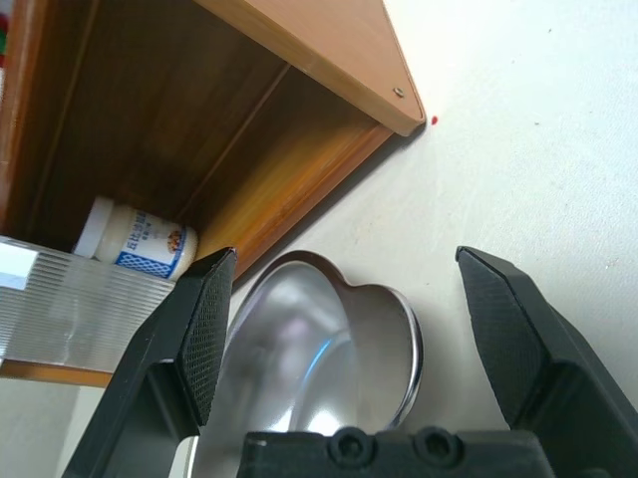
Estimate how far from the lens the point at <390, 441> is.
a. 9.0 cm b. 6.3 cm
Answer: b.
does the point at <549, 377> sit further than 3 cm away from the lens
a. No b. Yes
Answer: b.
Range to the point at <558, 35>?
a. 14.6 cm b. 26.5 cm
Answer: a.
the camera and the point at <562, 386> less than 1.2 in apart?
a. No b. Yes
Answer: a.
